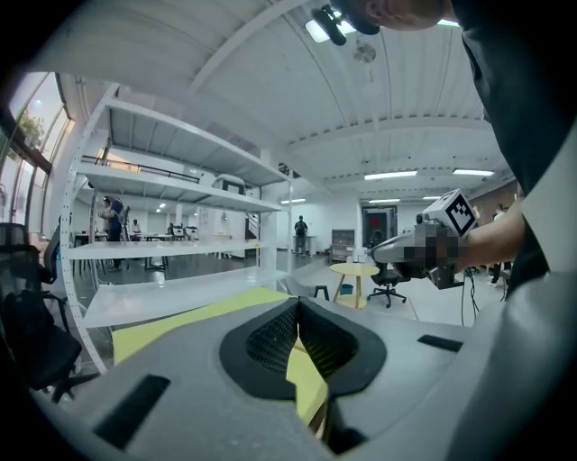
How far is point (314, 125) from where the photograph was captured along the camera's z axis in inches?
76.21

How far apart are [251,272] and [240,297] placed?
1062mm

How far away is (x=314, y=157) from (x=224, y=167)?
7.455ft

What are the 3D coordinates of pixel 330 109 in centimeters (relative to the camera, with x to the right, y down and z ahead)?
(52.4, -177.0, 156.5)

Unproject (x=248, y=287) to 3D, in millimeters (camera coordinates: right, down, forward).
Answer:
(-432, 539, 1195)

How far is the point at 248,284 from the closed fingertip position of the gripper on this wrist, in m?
1.330

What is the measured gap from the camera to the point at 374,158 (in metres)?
2.732

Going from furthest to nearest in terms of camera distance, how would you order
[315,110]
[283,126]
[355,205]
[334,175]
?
[355,205]
[334,175]
[283,126]
[315,110]

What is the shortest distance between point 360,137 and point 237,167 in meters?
1.952

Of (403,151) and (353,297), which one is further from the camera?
(403,151)

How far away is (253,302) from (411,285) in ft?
10.792

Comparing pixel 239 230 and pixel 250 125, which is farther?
pixel 239 230

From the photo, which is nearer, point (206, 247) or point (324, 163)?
point (206, 247)

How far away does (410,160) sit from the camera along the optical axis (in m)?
2.513

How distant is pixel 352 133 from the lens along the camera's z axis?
184.3cm

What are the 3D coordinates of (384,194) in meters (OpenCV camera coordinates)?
(3.830, -1.563, 5.101)

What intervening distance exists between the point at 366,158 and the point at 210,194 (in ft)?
10.863

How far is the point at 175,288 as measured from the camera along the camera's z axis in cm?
89.9

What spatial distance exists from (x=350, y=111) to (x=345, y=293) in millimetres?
2759

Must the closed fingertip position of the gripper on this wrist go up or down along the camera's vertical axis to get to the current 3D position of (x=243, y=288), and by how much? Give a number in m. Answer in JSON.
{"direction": "down", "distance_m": 0.479}

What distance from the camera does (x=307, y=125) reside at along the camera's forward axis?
1.947 meters

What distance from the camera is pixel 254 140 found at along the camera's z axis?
1.955 m

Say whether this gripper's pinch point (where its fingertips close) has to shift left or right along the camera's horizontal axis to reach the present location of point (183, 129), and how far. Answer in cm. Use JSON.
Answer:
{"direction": "left", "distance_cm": 77.2}

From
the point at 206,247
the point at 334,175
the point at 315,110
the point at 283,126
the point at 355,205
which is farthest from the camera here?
the point at 355,205

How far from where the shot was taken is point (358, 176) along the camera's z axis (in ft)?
12.105

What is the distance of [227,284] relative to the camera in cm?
119.8

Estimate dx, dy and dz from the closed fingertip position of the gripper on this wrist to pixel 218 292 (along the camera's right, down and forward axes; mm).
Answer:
(-645, 467, 898)
